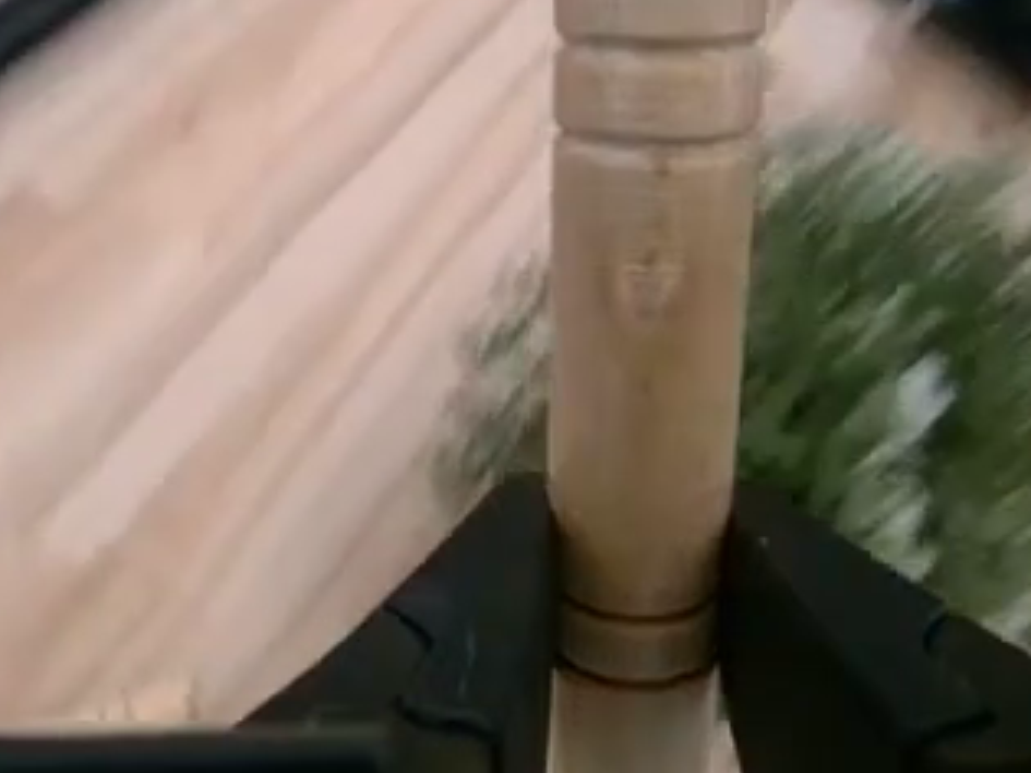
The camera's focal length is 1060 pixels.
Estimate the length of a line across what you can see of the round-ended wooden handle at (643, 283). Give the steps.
Actual size ~ 1.5 cm
Opposite edges: (555, 283), (745, 285)
Apparent size = sqrt((745 - 555)**2 + (285 - 283)**2) = 190 px
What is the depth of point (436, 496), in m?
0.398
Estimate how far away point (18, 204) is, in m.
0.399
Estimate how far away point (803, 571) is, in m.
0.081
